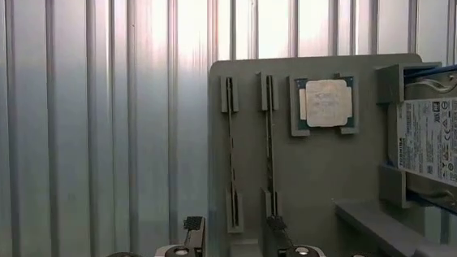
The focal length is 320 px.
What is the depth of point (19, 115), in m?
0.311
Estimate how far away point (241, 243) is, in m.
0.308
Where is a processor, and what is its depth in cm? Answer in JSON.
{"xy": [325, 101], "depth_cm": 29.4}
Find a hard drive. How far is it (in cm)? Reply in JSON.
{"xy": [435, 147], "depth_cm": 23.7}
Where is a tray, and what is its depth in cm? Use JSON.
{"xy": [317, 180], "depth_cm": 30.9}
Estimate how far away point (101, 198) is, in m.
0.314
